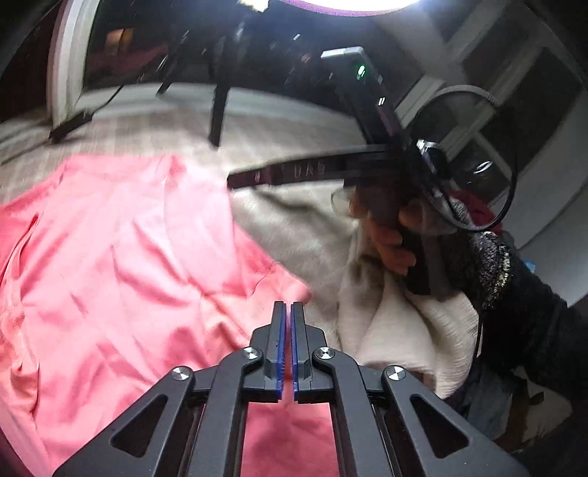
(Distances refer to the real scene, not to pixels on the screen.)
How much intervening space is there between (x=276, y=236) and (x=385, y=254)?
0.098 meters

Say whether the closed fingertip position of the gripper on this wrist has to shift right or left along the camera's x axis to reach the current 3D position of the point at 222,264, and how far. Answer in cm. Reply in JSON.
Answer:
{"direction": "left", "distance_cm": 5.1}

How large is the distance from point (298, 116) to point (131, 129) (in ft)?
1.071

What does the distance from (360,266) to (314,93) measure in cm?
41.3

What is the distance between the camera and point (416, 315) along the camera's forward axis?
16.0cm

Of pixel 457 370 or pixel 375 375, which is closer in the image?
pixel 375 375

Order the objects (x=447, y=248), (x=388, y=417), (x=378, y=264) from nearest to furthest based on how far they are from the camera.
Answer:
(x=388, y=417), (x=447, y=248), (x=378, y=264)

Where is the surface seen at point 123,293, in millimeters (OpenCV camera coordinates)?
(-111, 30, 118)

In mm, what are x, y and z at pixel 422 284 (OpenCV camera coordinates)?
(115, 32, 171)

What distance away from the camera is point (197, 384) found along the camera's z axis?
0.064 m

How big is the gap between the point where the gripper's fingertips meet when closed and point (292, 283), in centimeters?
5.2

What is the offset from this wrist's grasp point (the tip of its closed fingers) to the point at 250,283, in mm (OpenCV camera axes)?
(-30, -8, 39)

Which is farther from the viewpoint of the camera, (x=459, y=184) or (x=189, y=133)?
(x=189, y=133)

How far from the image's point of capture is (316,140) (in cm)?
37.4

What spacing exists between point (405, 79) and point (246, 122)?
0.520m

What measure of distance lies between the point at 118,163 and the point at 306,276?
0.217 metres

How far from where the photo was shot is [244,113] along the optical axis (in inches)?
12.67

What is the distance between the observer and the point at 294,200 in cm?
24.8

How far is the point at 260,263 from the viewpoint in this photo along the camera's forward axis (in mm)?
182

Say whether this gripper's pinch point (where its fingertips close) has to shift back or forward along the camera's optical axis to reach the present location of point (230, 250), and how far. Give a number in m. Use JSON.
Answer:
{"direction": "forward", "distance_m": 0.046}

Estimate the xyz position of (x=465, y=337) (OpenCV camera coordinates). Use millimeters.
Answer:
(149, 76, 137)

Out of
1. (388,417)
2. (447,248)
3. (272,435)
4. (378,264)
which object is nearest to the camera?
(388,417)

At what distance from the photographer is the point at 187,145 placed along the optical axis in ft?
0.732

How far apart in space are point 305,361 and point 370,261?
0.148m

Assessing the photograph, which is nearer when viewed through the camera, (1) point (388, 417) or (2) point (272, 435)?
(1) point (388, 417)

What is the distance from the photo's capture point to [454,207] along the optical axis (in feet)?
0.417

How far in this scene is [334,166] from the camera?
137 millimetres
